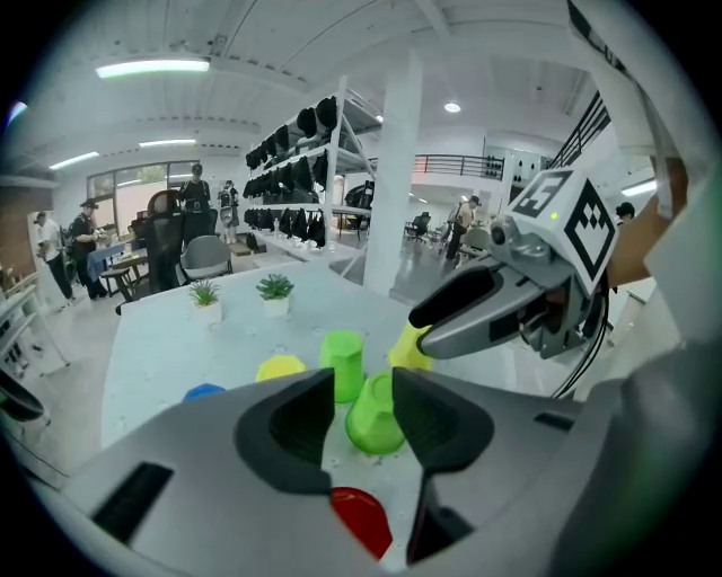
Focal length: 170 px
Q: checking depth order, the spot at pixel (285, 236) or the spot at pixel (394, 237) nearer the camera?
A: The spot at pixel (394, 237).
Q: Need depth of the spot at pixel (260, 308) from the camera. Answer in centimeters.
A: 35.6cm.
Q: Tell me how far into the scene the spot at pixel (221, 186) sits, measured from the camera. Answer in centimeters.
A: 339.3cm.
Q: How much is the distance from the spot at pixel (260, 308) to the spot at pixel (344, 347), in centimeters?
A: 27.7cm.
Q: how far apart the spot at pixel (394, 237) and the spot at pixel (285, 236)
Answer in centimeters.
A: 112.5cm.
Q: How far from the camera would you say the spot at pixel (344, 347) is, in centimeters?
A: 18.3cm.
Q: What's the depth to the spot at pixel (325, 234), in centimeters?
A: 116.2cm.
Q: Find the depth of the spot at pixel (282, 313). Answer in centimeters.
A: 33.9cm.
